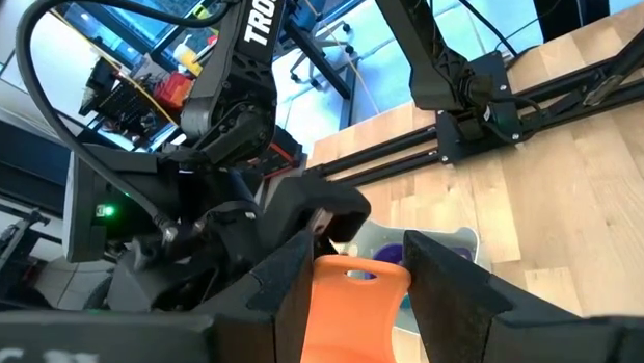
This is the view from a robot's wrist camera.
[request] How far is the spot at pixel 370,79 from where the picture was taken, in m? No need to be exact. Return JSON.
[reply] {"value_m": 2.2}
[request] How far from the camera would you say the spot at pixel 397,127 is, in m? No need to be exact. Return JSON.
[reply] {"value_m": 0.7}
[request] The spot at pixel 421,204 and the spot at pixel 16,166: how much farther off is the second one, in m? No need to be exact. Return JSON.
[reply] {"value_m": 2.0}
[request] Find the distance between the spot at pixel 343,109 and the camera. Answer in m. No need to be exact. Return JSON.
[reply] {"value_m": 2.3}
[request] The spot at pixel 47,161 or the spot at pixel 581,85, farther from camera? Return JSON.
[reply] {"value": "spot at pixel 47,161"}
